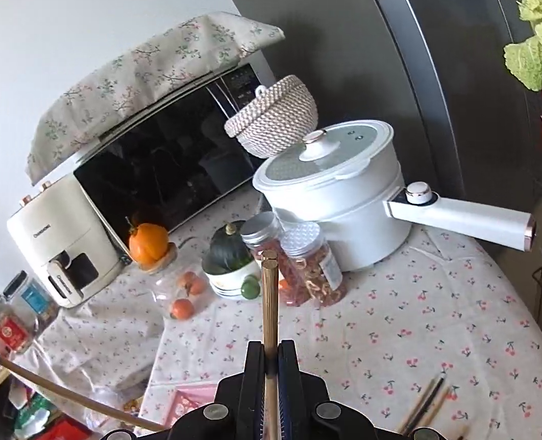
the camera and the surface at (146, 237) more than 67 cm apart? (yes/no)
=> No.
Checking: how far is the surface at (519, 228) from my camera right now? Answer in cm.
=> 26.6
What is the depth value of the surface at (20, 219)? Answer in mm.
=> 573
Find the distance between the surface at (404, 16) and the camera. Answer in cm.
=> 42.8
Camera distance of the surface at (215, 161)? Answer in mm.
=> 683
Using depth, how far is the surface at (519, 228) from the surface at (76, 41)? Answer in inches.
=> 44.0
